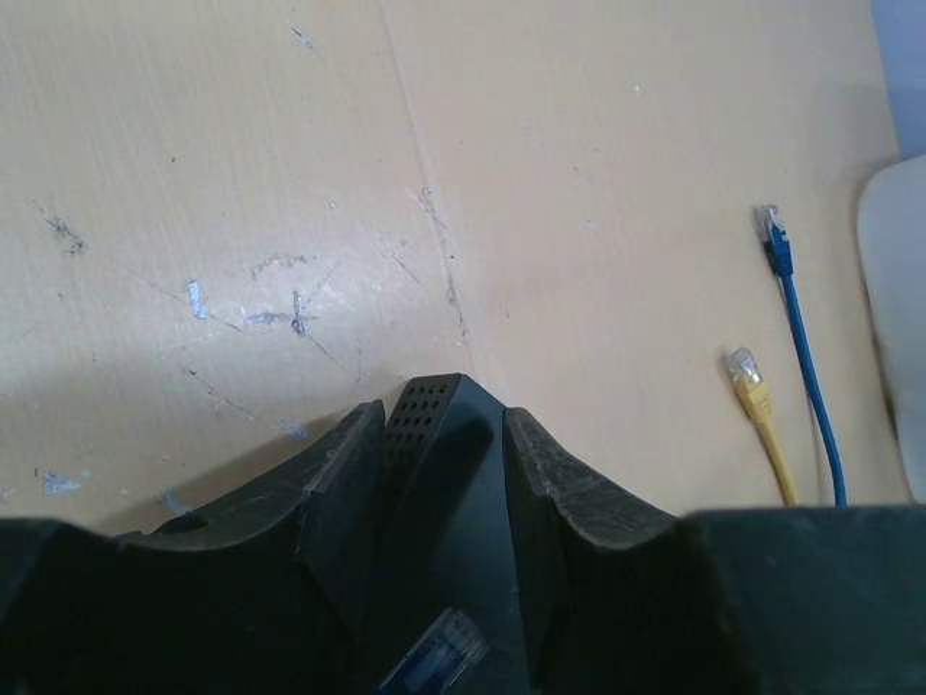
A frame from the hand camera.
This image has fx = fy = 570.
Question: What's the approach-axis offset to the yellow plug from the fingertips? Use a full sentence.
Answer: To be level with the yellow plug, the gripper must still advance 94 mm.

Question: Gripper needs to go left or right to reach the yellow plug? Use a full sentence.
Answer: From the hand's current position, the yellow plug is to the right.

